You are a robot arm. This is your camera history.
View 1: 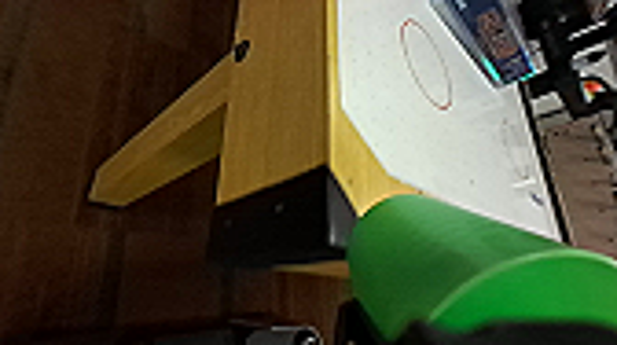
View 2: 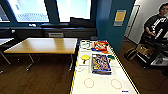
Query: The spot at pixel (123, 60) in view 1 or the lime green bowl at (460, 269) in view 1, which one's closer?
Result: lime green bowl at (460, 269) in view 1
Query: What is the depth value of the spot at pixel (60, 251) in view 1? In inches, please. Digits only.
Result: 29.7
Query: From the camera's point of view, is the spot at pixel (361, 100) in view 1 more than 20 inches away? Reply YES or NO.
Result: NO
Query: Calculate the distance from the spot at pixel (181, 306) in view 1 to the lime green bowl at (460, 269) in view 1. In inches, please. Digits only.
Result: 37.2
